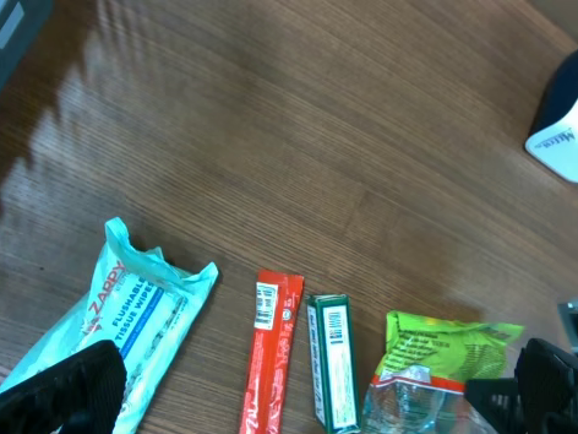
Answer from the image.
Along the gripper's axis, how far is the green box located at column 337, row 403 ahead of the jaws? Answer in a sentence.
In the gripper's forward direction, the gap from the tips to the green box located at column 337, row 403 measures 11.9 centimeters.
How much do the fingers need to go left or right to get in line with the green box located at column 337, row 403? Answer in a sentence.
The arm's lateral step to align the jaws with the green box located at column 337, row 403 is 1.0 centimeters right.
